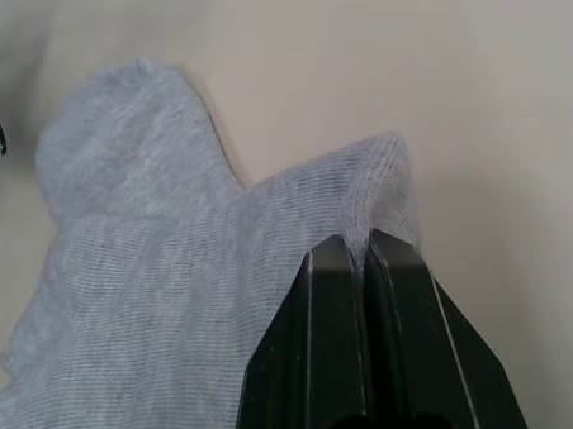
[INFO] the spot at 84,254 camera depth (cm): 18.0
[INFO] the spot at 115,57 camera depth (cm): 26.7
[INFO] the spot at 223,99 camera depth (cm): 20.5
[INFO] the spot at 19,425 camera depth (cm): 15.2
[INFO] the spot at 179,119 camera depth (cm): 20.1
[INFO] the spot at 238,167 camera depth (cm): 17.8
